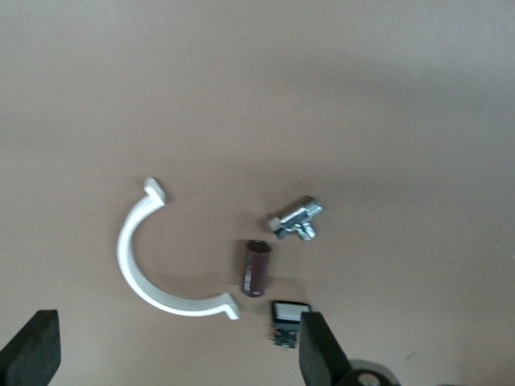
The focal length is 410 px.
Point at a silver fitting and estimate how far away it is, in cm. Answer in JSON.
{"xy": [293, 220], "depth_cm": 45.0}
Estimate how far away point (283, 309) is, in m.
0.49
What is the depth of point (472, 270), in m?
0.48
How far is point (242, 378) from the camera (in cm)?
55.7
